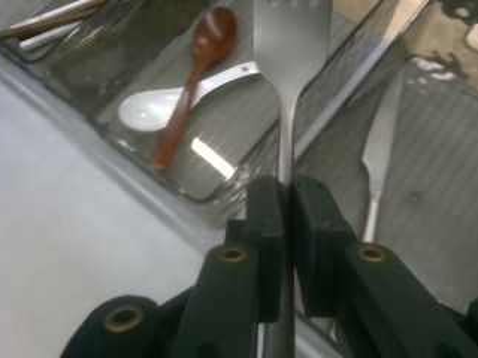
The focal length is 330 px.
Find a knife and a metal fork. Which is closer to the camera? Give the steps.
Knife: pixel (377, 149), depth ≈ 27.1 cm
Metal fork: pixel (284, 51), depth ≈ 9.2 cm
Depths: 9.2 < 27.1
Answer: metal fork
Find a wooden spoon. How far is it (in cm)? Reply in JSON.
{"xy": [214, 33], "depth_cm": 30.2}
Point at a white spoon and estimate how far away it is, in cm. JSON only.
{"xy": [147, 108], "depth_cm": 27.6}
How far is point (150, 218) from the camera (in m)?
0.263
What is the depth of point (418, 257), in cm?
24.2
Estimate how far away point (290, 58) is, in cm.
9.2
